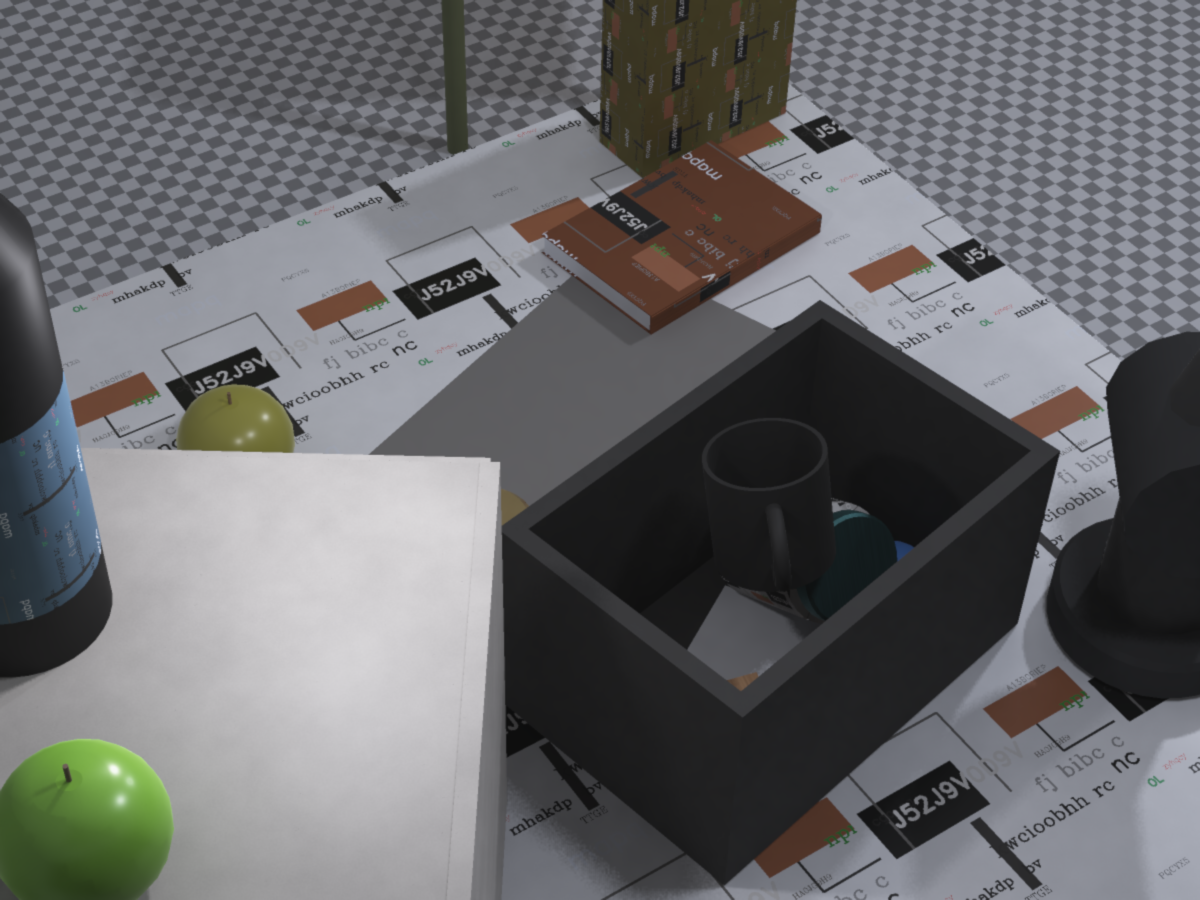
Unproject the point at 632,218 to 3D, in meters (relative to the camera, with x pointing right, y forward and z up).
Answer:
(0.026, 1.741, 0.188)

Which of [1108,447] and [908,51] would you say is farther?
[908,51]

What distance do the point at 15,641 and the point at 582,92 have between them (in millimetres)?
2025

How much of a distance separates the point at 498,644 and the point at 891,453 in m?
0.389

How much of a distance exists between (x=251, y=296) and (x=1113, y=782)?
2.503ft

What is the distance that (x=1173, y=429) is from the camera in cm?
131.4

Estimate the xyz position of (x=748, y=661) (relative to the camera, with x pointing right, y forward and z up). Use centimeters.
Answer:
(10.0, 143.4, -14.2)

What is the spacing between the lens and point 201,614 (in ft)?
3.505

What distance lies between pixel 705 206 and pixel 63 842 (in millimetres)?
982

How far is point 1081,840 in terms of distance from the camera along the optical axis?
53.18 inches

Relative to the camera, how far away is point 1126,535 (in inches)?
52.53

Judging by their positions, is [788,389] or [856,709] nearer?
[856,709]

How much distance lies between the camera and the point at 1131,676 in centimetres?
141.8

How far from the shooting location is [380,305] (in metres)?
1.692

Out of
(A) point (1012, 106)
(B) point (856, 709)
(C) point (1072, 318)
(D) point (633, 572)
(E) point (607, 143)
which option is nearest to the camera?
(B) point (856, 709)

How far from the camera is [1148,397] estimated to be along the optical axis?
134.5cm

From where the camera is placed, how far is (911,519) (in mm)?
1477

